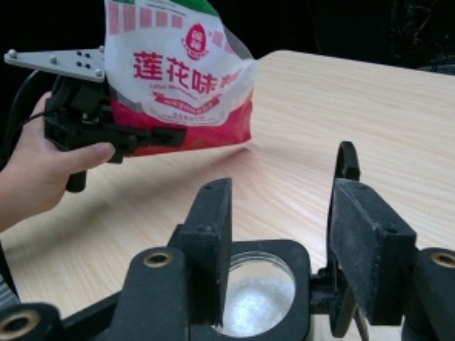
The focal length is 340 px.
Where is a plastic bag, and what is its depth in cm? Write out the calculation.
Position in the image: (179, 63)
Endpoints: (106, 78), (254, 78)
Span in the image = 254 − 106 = 148 px
Real span ≈ 14.6 cm
Depth = focal length × real span / span in the image = 340 × 14.6 / 148 = 33.5 cm
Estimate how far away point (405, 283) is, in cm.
7.3
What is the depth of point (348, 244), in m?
0.090
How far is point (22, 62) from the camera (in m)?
0.264
